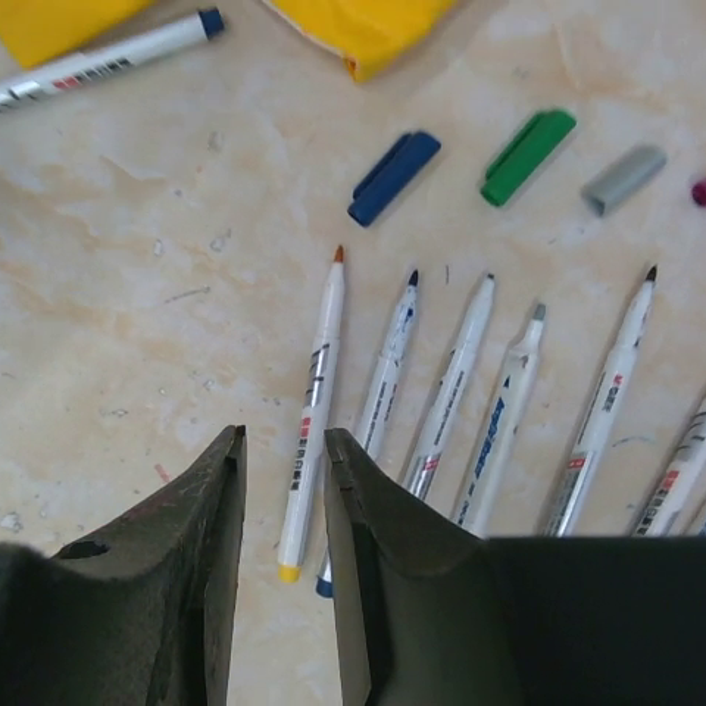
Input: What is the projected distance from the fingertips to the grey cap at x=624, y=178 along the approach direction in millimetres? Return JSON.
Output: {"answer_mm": 112}
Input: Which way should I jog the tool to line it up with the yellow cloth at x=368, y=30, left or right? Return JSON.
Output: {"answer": "right"}
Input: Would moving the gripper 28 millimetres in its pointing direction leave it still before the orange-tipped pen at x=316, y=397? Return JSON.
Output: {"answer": true}
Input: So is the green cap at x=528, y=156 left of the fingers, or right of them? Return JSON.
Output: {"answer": "right"}
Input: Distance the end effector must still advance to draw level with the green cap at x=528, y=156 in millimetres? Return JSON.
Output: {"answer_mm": 118}
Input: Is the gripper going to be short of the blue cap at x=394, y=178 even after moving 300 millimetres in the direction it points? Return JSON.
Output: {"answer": false}
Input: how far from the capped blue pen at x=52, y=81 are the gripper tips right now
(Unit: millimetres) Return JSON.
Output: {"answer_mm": 168}
